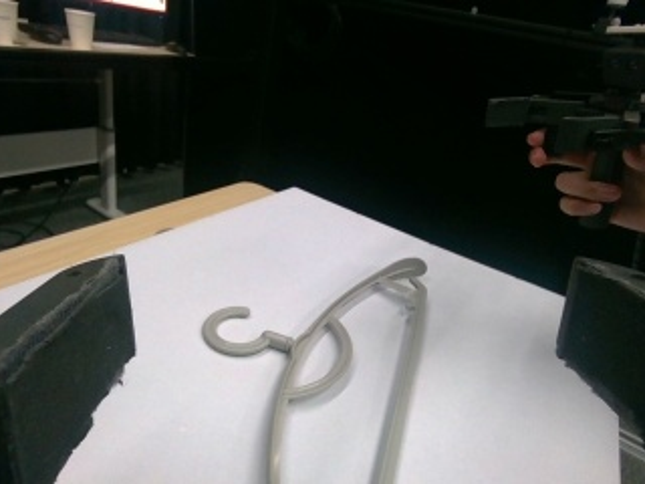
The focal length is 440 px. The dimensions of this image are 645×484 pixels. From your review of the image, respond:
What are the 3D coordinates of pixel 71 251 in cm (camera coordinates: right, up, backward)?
(-29.2, -1.0, -49.6)

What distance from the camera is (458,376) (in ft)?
1.342

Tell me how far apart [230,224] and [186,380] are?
0.279m

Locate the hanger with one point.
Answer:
[343,349]

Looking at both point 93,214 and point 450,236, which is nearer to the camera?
point 450,236

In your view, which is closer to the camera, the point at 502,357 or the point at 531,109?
the point at 531,109

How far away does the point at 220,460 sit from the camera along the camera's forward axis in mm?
288

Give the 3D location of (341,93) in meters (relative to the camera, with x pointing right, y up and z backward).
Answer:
(0.053, 0.418, -1.235)

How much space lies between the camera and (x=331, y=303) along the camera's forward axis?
47.7 cm

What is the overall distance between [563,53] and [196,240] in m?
0.818

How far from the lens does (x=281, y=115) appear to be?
1.421m

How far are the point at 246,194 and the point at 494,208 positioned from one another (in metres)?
0.593

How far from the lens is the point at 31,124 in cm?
191.1

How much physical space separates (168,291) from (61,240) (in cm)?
18.0

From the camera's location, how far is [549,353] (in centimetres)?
46.3

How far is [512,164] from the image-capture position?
977 millimetres

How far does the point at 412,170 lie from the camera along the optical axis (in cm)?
113.1

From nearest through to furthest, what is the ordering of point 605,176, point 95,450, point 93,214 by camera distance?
point 95,450 → point 605,176 → point 93,214
